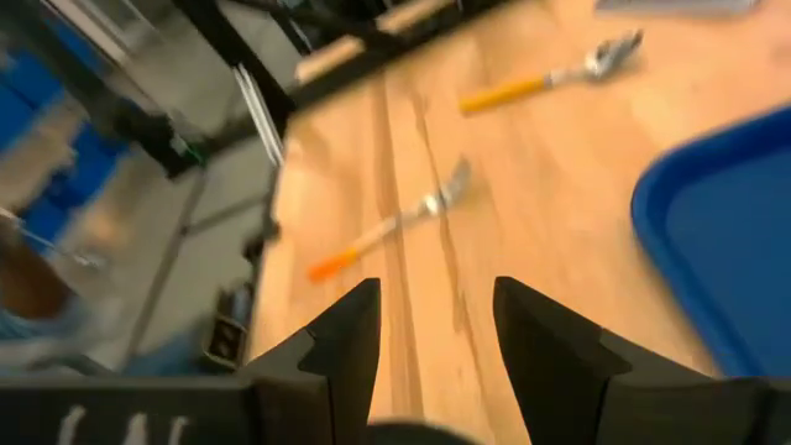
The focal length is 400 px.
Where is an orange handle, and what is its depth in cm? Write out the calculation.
Pixel: (323, 271)
Endpoints: (309, 278), (359, 253)
Span in pixels = √((359 - 309)² + (278 - 253)²) = 56 px
Actual span ≈ 6.0 cm
Depth = focal length · actual span / span in pixels = 400 · 6.0 / 56 = 42.9 cm
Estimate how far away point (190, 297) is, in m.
1.970
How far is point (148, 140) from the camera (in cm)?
66.6
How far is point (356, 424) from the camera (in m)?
0.076
